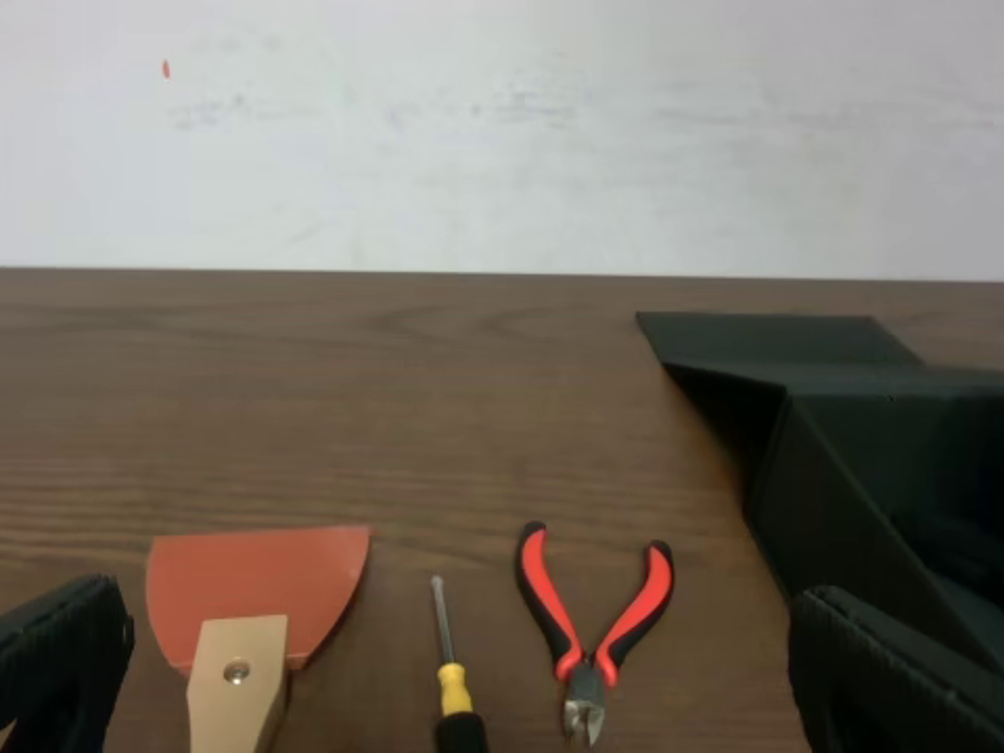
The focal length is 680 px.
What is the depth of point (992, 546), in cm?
33.5
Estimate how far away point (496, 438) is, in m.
0.414
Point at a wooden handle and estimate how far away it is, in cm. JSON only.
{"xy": [237, 676], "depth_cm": 25.7}
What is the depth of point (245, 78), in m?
0.585
